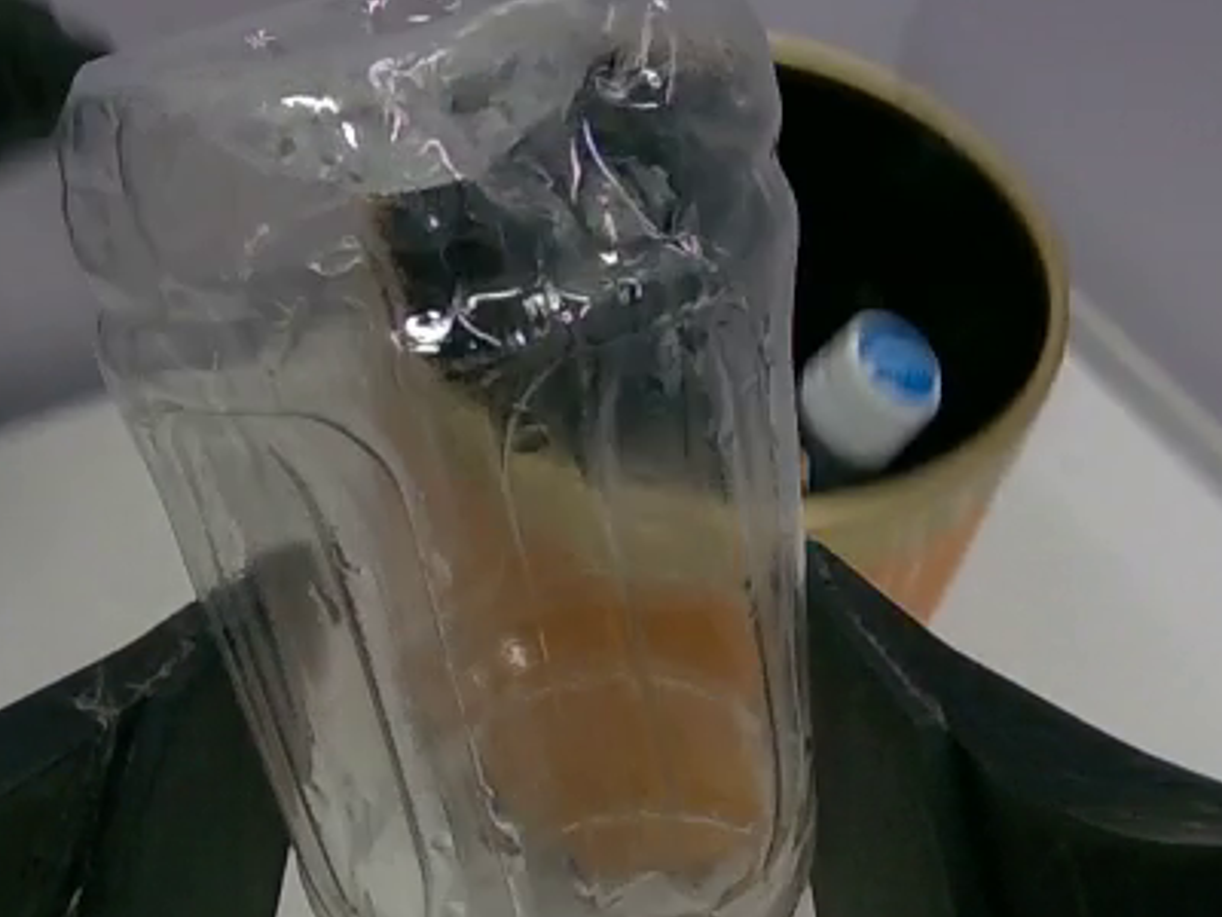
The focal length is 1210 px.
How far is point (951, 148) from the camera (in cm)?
42.9
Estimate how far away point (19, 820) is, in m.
0.071
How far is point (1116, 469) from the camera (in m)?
0.650
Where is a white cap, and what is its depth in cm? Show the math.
Location: (869, 392)
Opposite edges: (816, 443), (922, 338)
Size in the image = √((922 - 816)² + (443 - 338)²) = 149 px
True size ≈ 3.9 cm
Depth = focal length · true size / size in the image = 1210 · 3.9 / 149 = 31.7 cm
